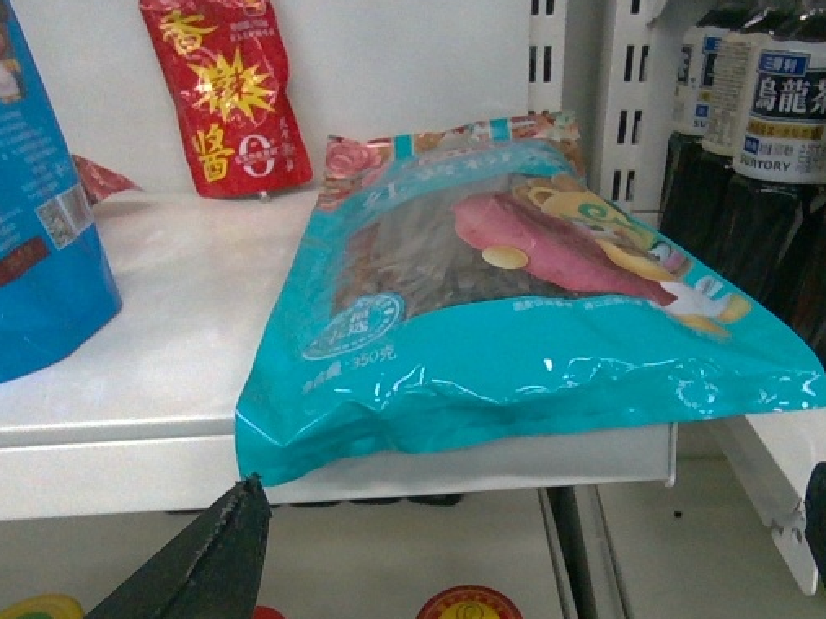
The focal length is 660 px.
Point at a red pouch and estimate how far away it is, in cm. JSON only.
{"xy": [224, 92], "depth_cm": 48.3}
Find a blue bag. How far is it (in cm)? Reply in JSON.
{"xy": [4, 199], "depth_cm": 27.0}
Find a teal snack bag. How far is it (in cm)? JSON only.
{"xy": [509, 297], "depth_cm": 24.8}
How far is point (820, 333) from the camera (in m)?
0.343
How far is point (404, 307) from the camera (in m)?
0.258
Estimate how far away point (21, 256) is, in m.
0.275
